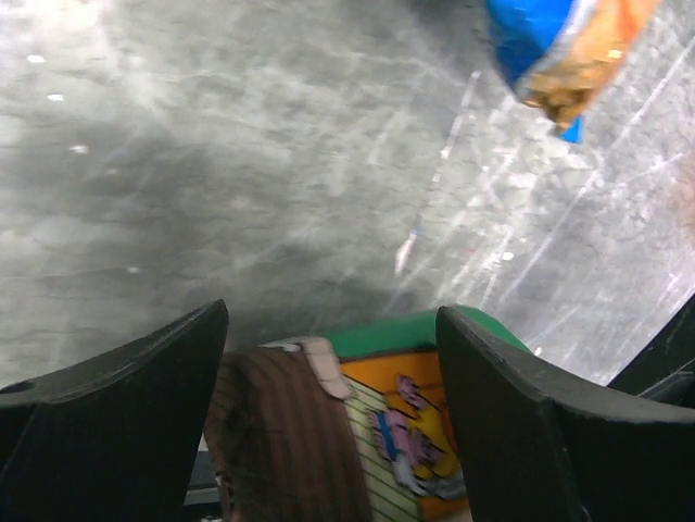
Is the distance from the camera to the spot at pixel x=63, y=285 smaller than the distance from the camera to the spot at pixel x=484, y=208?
yes

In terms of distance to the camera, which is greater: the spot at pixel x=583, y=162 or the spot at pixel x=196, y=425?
the spot at pixel x=583, y=162

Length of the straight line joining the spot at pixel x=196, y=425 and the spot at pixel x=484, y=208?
19.0 cm

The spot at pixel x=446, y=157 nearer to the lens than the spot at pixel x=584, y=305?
yes

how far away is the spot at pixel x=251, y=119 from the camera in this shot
15.9 cm

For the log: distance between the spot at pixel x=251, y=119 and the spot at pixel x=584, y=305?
31.3 cm

